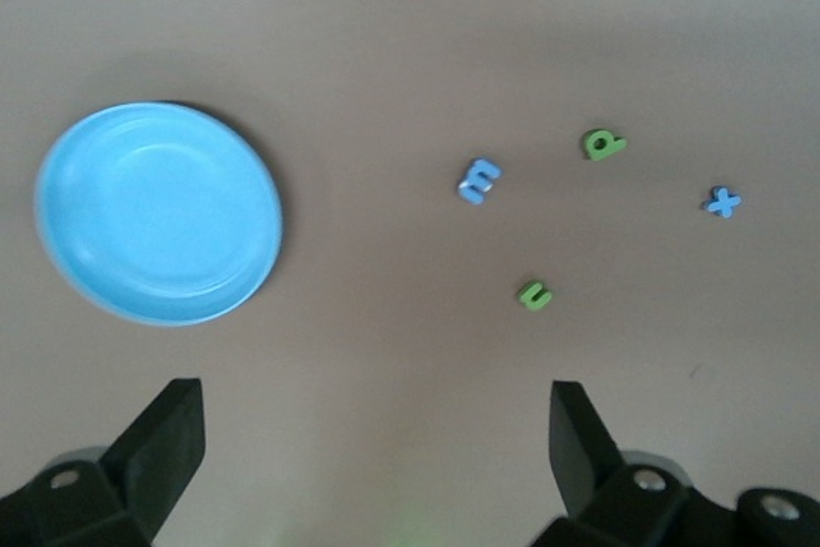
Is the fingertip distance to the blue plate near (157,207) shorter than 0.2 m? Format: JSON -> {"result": false}
